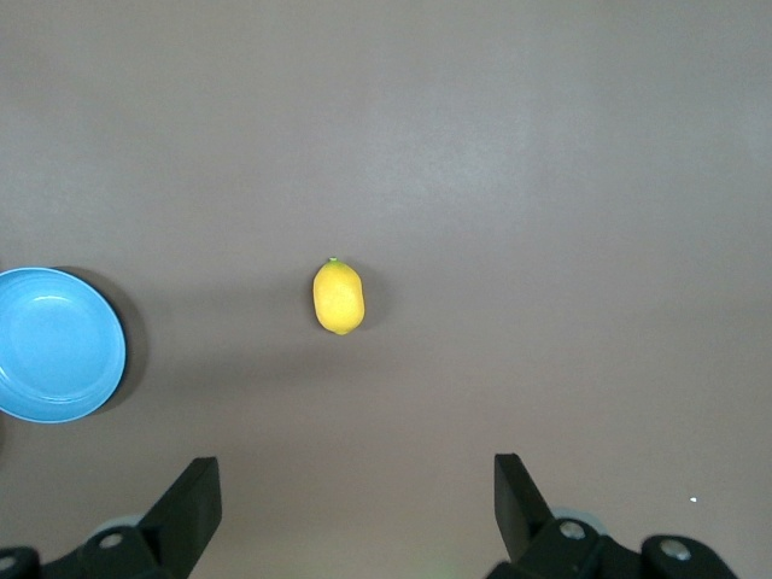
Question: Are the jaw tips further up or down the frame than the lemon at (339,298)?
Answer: Down

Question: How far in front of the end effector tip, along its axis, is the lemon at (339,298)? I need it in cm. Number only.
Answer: 37.8

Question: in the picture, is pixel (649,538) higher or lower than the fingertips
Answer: Lower

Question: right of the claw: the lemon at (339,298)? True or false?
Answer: False

